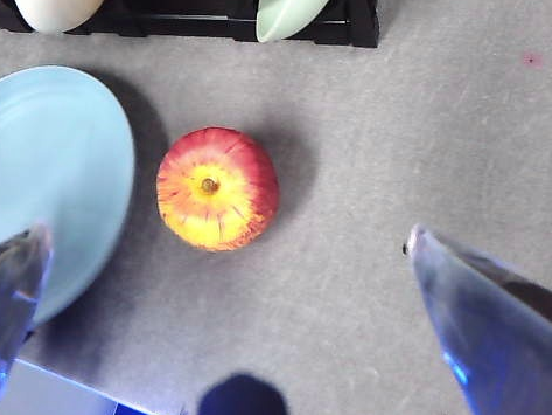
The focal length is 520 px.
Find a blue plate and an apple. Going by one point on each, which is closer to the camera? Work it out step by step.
Blue plate: at (36, 150), depth ≈ 41.4 cm
Apple: at (218, 191), depth ≈ 28.8 cm
Comparison: 28.8 < 41.4
Answer: apple
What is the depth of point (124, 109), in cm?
40.1
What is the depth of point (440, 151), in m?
0.312
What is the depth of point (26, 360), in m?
0.364
